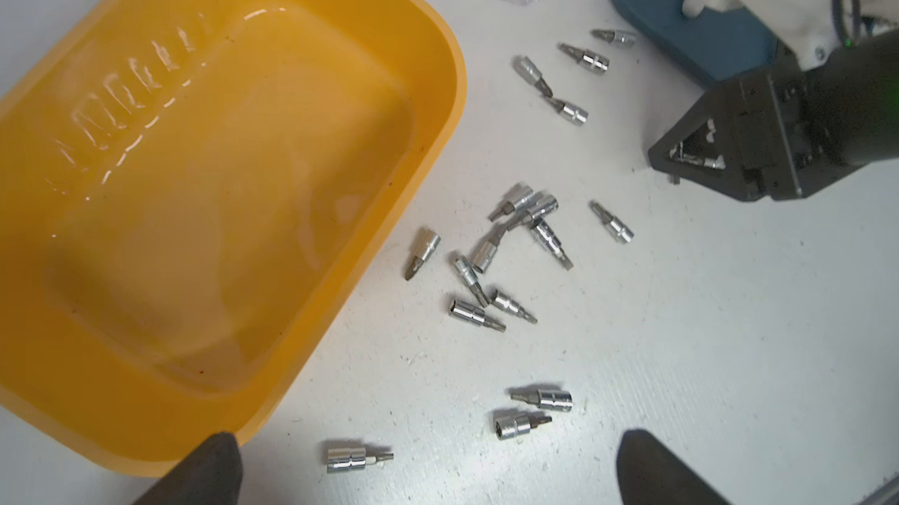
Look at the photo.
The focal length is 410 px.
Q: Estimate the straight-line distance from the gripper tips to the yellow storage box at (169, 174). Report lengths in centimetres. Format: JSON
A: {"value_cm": 20.9}
